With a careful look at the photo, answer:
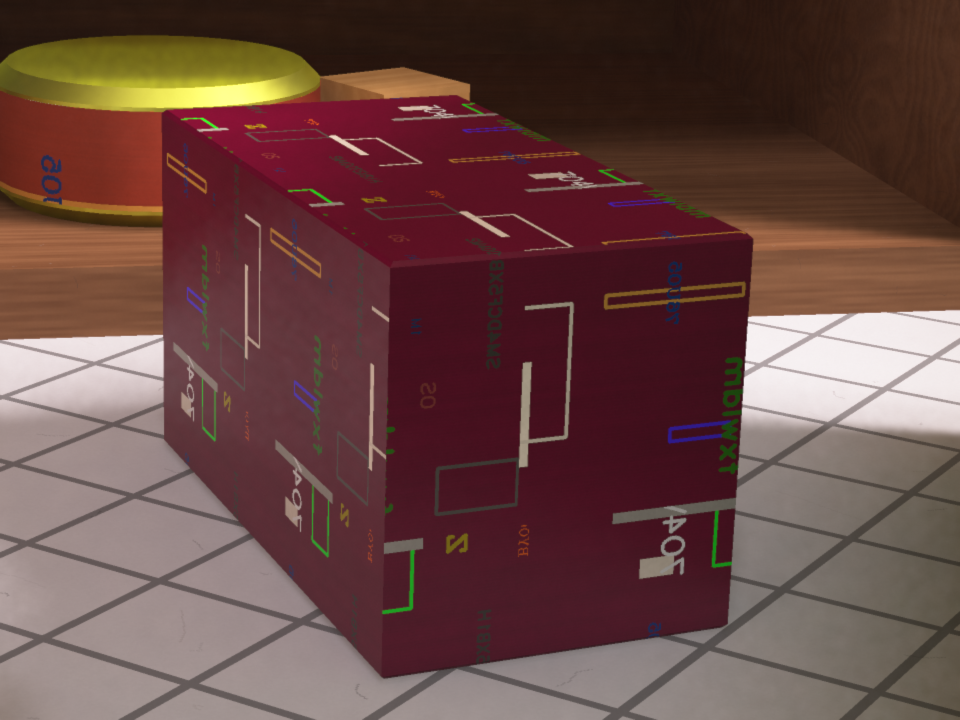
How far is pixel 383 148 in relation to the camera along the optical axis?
0.446 metres

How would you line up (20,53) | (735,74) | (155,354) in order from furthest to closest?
(735,74), (20,53), (155,354)

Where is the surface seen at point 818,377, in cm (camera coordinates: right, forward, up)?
(7.8, 55.3, -0.4)

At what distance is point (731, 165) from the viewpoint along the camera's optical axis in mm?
689

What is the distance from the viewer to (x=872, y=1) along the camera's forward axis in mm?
678

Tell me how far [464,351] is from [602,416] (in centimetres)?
2.8

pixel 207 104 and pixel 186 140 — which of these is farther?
pixel 207 104

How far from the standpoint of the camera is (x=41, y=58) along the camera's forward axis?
622 millimetres

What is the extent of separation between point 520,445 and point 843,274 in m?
0.235

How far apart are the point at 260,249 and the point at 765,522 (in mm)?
113

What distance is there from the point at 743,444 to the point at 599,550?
115 millimetres

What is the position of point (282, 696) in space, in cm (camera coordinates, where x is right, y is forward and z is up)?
(-3.1, 38.1, -5.3)

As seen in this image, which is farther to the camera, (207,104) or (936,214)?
(936,214)

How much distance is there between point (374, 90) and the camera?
0.627m

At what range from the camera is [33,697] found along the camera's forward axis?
37.8cm

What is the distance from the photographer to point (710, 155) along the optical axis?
2.299ft

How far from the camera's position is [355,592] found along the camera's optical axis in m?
0.395
